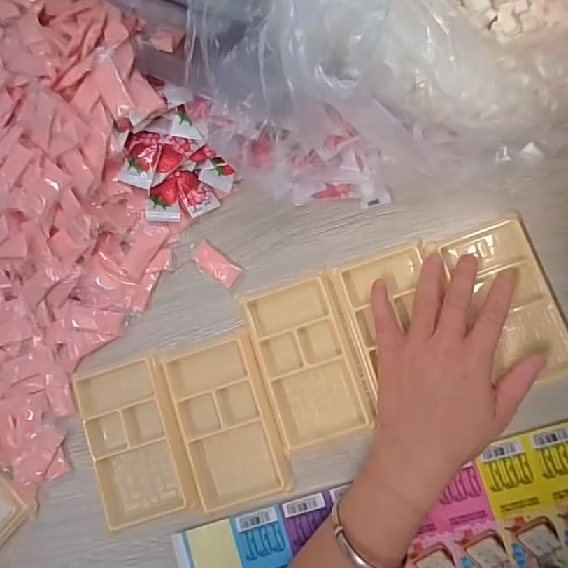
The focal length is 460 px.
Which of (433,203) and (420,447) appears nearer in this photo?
(420,447)

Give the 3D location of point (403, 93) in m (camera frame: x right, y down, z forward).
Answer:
(0.082, -0.130, 0.316)

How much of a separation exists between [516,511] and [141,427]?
1.011ft

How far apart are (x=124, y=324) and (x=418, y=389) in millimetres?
247

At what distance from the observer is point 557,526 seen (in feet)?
1.162

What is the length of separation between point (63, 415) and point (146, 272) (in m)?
0.142

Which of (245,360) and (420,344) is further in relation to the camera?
(245,360)

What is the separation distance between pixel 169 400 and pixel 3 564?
0.647ft

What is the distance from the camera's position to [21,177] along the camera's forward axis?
37.3cm

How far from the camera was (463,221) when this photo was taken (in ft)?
1.262

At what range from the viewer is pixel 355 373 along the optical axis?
37.7 cm

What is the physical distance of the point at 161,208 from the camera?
39.5 centimetres

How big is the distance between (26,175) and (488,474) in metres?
0.436

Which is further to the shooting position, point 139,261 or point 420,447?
point 139,261

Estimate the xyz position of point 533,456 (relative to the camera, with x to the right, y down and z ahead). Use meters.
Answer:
(0.192, 0.133, 0.357)

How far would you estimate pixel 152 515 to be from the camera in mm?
383

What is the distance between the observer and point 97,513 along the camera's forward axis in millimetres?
389

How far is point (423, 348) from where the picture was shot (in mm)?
344

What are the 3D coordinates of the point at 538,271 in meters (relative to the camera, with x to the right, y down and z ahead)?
(0.205, -0.010, 0.372)

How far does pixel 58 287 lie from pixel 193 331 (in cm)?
12.1

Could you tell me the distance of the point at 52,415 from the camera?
1.309ft
